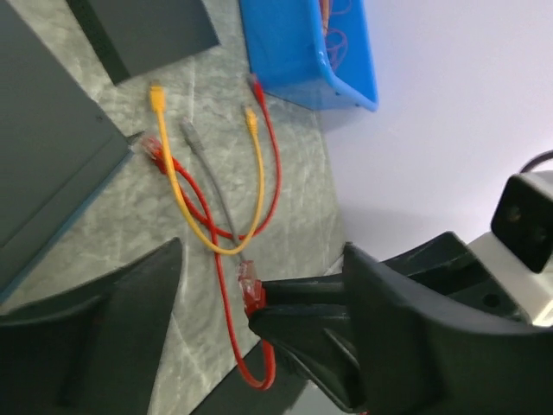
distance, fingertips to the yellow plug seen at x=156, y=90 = 25.1 centimetres
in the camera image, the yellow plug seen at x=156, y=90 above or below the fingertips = above
